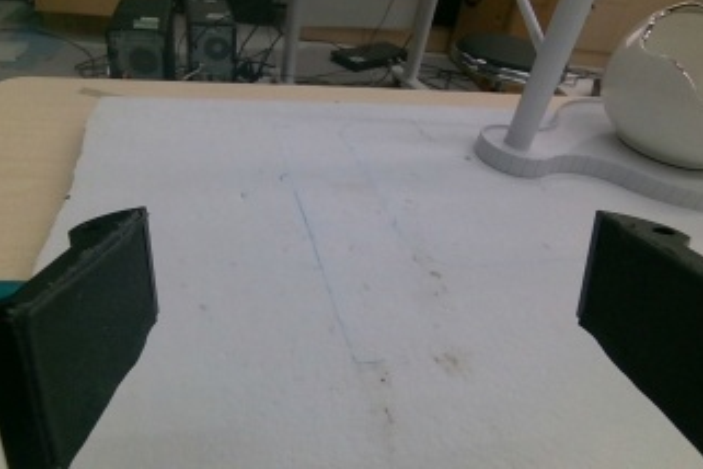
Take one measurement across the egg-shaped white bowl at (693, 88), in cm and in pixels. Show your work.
Actual size ~ 13.0 cm
Edge pixels: (693, 3), (693, 167)
Size in the image = 167 - 3 = 164 px
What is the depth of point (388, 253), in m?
0.26
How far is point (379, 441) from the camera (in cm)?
17.3
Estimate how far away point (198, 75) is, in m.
1.60
